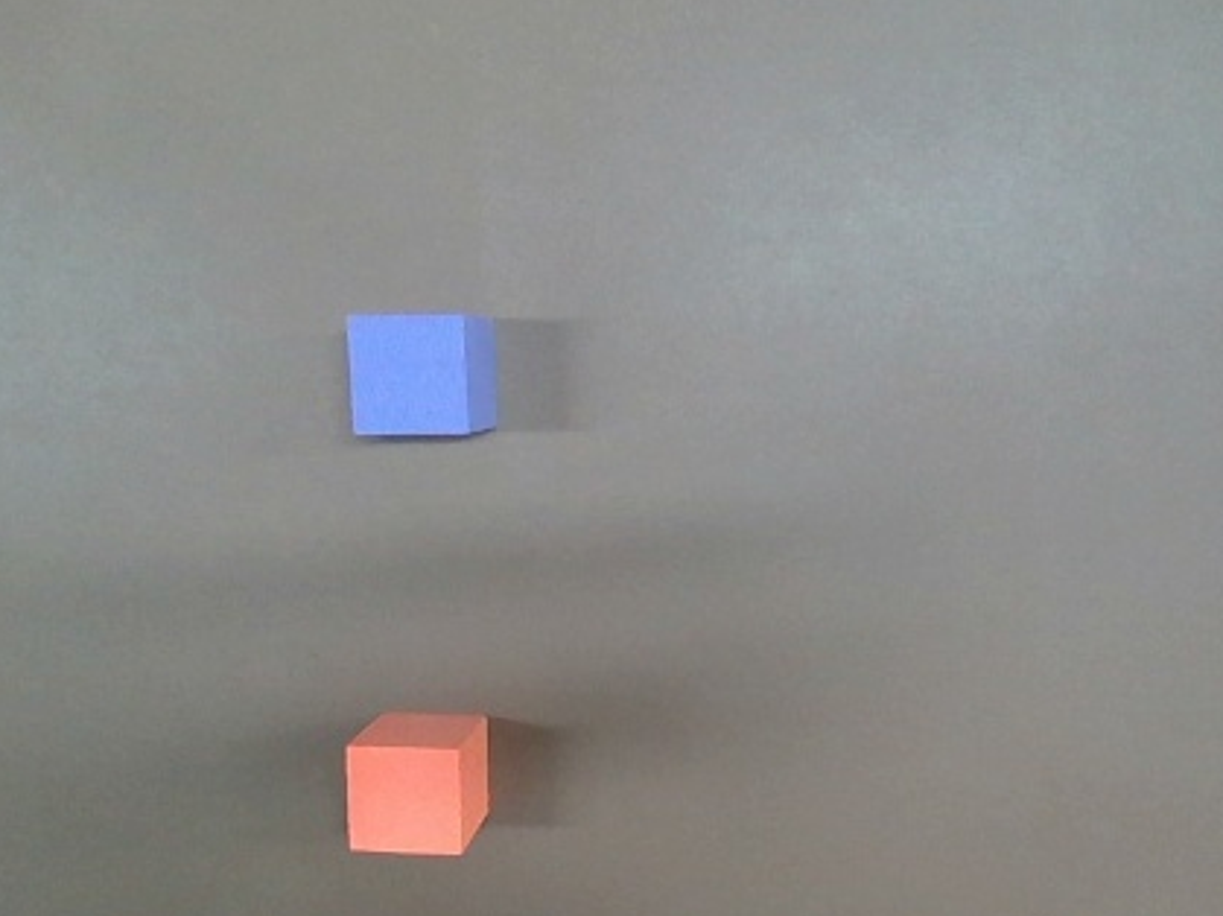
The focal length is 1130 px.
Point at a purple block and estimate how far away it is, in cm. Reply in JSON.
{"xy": [418, 374], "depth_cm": 56.8}
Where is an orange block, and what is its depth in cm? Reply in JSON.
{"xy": [415, 786], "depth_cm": 60.7}
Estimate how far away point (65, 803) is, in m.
0.682
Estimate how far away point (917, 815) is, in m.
0.663
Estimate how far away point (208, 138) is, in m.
0.613
